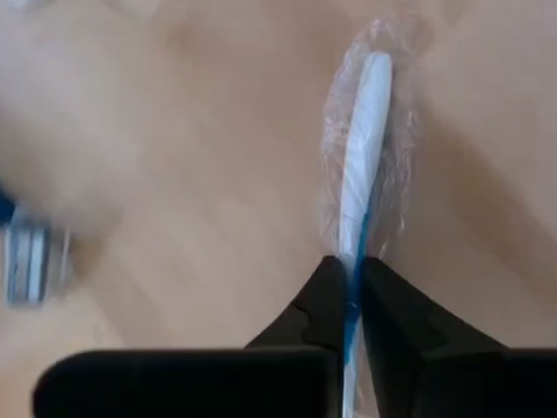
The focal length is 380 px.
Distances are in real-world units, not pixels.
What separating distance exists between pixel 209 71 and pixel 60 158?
7.1cm

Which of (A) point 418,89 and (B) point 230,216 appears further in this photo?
(B) point 230,216

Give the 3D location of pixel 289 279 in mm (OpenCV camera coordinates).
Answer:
(4, 22, 116)

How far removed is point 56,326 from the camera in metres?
0.16

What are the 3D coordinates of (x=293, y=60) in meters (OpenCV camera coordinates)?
(0.004, -0.042, 0.108)

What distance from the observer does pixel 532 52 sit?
3.28 inches

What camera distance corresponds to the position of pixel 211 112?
0.12m

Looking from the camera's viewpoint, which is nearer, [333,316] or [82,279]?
[333,316]

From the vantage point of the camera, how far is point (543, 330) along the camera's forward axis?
3.45 inches

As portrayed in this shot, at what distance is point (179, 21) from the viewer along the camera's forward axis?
0.12 metres

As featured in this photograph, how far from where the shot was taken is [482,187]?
9.1 cm

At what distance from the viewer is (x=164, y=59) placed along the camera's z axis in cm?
12.6

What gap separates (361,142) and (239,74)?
1.80 inches

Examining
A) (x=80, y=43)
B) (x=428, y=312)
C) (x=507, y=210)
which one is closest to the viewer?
(x=428, y=312)

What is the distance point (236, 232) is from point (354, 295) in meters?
0.04

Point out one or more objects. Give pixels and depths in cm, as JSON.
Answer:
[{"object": "white-and-blue toothbrush", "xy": [363, 138], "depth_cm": 9.3}, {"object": "blue-handled razor", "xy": [24, 261], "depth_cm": 14.8}]

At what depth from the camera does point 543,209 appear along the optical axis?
0.09 metres

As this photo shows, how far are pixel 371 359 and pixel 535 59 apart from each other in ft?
0.27
